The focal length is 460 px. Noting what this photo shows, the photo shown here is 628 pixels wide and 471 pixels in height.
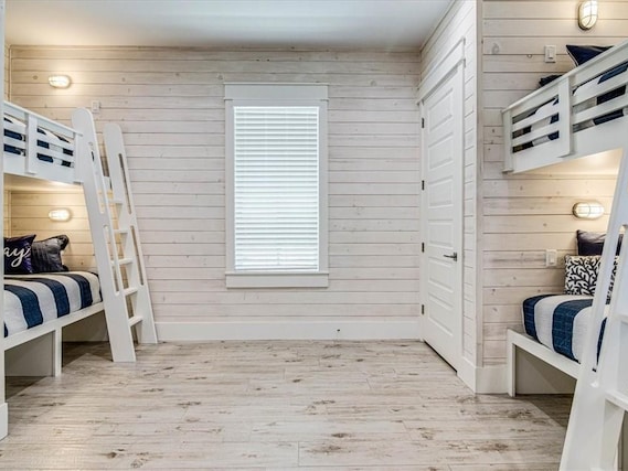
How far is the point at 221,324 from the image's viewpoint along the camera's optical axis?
4.19 metres

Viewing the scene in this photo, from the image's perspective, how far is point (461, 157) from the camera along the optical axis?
10.2 feet

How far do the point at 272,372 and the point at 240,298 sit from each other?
110 cm

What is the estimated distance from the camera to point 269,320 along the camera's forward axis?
4.22 meters

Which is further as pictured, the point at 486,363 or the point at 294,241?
the point at 294,241

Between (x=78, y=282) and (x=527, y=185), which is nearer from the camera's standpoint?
(x=527, y=185)

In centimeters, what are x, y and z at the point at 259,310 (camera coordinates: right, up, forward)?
(-50, -69, 422)

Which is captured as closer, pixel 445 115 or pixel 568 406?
pixel 568 406

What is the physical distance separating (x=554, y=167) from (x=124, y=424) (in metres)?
2.72

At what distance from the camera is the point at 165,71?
4.17 meters

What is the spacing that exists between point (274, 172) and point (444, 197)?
1.55m

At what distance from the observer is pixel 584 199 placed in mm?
2869

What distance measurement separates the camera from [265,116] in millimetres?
4199

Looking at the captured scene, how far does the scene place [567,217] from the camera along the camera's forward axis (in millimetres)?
2863

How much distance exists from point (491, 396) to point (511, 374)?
18 cm

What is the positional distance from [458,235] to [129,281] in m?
2.75

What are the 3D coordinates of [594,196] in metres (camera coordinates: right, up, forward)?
(1.75, 0.24, 2.87)

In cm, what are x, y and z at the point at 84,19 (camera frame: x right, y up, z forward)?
(-182, 171, 363)

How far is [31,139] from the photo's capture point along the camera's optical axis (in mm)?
2857

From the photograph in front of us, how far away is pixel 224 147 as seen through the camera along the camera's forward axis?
13.8ft

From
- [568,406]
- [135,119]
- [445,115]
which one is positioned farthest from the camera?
[135,119]

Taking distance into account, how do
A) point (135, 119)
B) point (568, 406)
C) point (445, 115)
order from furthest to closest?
1. point (135, 119)
2. point (445, 115)
3. point (568, 406)

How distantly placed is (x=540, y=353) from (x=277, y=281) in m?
2.31
